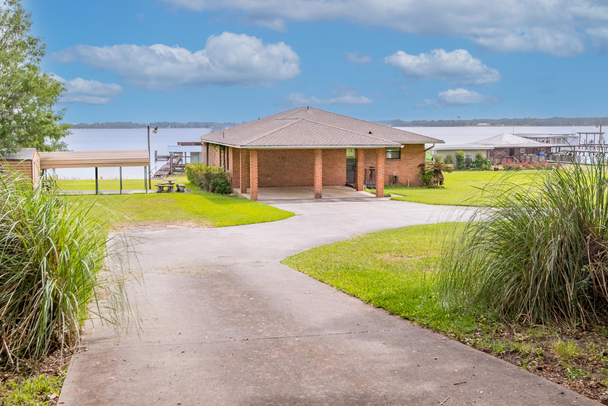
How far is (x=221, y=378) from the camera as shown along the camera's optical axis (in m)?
4.24

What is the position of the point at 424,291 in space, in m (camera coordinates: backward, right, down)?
(-7.05, 1.58, 1.16)

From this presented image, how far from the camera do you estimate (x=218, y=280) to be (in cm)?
801

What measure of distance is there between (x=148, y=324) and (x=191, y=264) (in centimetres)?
378

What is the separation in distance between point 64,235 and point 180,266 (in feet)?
15.5

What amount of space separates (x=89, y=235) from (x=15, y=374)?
4.54 ft

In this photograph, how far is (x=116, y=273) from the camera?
5.28 metres

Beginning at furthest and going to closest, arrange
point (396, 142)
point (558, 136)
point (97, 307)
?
point (558, 136)
point (396, 142)
point (97, 307)

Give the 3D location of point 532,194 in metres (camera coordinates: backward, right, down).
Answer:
(-5.84, 2.49, -0.10)

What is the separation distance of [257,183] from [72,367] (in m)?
20.5

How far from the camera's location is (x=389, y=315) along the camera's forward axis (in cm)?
609

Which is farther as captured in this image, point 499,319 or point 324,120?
point 324,120

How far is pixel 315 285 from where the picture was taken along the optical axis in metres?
7.70

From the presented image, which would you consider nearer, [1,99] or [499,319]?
[499,319]

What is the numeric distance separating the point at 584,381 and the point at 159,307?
456cm

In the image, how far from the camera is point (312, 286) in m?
7.62

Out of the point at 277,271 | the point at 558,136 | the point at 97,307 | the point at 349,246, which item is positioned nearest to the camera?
the point at 97,307

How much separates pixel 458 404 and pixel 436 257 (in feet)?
18.6

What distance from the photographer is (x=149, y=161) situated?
2826 cm

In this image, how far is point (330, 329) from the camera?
5571mm

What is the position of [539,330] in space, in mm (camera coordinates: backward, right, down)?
(-5252, 2280, 1225)

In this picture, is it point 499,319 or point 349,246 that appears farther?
point 349,246

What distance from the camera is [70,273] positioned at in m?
4.54
